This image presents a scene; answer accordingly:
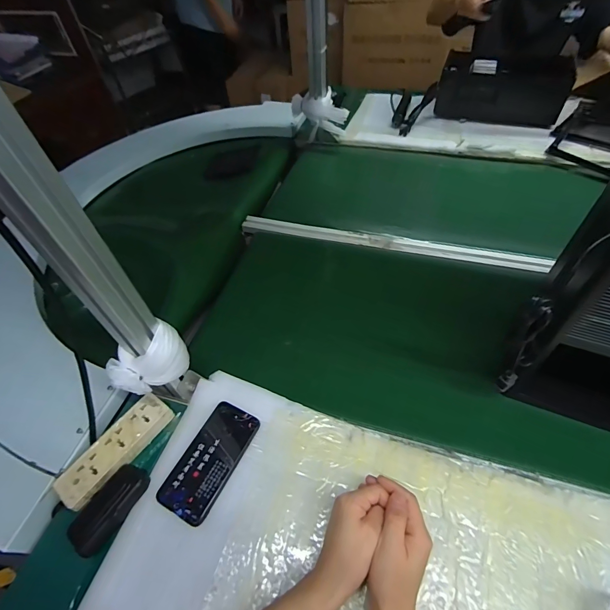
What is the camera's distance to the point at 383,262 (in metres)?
0.797

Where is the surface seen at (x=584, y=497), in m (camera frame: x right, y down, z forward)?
(0.357, 0.245, 0.450)

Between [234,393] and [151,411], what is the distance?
0.127 metres

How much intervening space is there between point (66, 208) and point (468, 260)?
27.31 inches

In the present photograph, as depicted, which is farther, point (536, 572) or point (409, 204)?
point (409, 204)

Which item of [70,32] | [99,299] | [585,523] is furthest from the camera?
[70,32]

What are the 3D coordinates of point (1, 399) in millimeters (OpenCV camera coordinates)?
(-506, 157, 588)

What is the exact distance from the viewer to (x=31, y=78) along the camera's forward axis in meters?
1.690

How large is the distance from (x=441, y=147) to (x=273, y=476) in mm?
984

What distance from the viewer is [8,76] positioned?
1.594 meters

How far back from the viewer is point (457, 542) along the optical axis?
43.4cm

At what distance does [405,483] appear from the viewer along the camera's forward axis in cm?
47.7

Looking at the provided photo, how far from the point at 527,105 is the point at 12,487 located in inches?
59.08

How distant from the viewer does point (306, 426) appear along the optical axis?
1.733 feet

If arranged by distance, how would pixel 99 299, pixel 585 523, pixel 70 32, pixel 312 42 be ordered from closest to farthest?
pixel 99 299 < pixel 585 523 < pixel 312 42 < pixel 70 32

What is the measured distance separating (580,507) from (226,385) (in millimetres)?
506

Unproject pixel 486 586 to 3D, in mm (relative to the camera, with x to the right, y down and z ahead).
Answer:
(210, 326, 407)

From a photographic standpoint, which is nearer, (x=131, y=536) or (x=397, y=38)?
(x=131, y=536)

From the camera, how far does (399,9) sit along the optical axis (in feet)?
6.006

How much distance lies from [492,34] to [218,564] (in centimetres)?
167.8

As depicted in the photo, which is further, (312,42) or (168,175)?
(168,175)

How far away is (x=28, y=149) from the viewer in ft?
0.891

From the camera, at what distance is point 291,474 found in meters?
0.493
